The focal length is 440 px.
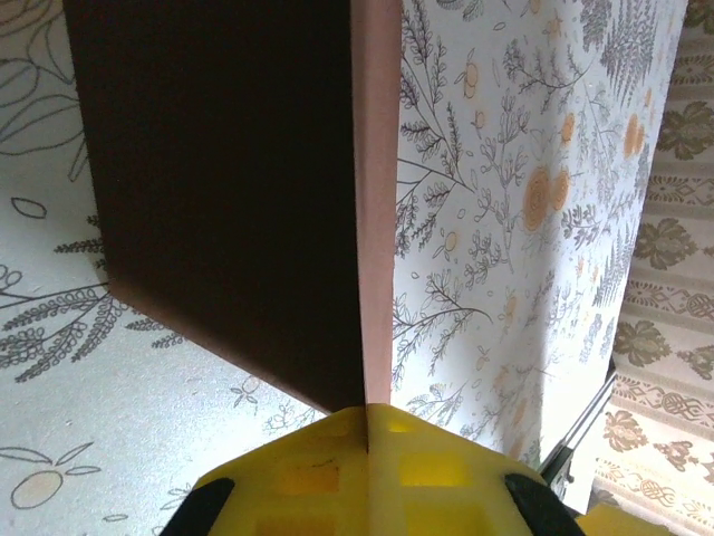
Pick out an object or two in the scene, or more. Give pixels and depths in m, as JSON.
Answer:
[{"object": "desk", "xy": [113, 448], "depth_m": 0.100}]

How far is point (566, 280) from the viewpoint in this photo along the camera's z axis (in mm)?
342

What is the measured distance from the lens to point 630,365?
609 millimetres

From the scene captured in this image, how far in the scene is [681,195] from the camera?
0.542 meters

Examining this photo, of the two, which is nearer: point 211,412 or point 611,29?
point 211,412

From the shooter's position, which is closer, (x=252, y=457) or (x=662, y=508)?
(x=252, y=457)

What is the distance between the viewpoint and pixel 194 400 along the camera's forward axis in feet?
0.371

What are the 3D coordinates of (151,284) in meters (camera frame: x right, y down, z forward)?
(-0.047, 0.003, 0.096)

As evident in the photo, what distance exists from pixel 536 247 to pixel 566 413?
25.2 centimetres

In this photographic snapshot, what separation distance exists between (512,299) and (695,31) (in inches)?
19.37

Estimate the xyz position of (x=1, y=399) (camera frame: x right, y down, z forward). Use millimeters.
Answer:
(-68, 25, 82)

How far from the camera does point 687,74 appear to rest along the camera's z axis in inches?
20.50

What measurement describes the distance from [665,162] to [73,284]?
65.5 cm

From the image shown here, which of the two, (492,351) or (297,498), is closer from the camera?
(297,498)

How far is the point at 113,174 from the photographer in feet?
0.283

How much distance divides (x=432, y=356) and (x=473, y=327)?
39 mm

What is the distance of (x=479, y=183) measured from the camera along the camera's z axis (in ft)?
0.666

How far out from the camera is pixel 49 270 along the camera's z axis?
0.083 metres
